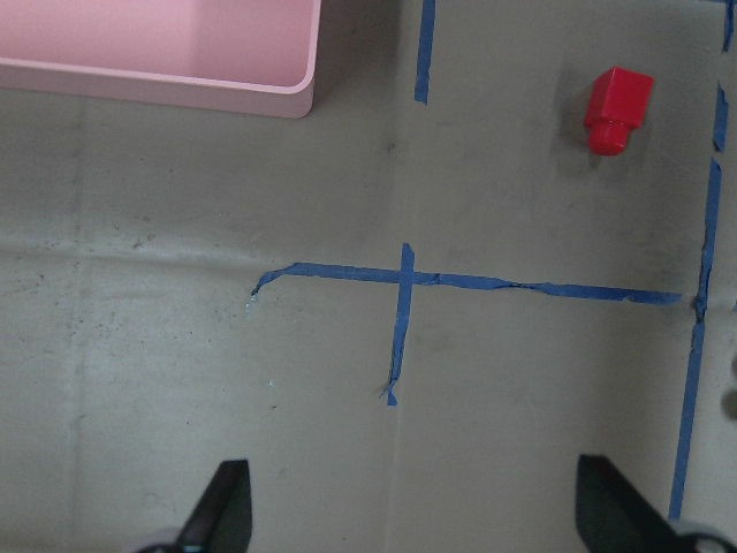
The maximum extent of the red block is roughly 6cm.
